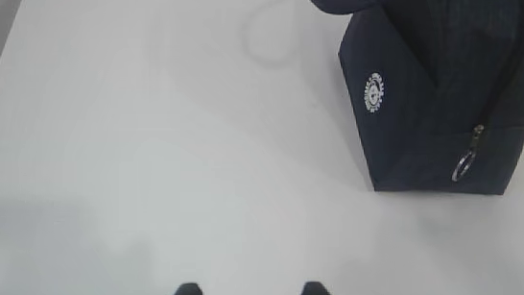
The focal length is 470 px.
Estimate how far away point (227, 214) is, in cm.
41.6
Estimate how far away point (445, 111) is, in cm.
33.2
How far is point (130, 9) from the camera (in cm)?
60.1
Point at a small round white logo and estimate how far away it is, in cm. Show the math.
Position in the image: (374, 86)
Edge pixels: (374, 73), (374, 111)
Size in the image = 111 - 73 = 38 px
Real size ≈ 3.3 cm
Distance from the camera = focal length · real size / size in the image = 470 · 3.3 / 38 = 40.8 cm
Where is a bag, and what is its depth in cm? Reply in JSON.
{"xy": [443, 56], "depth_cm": 30.8}
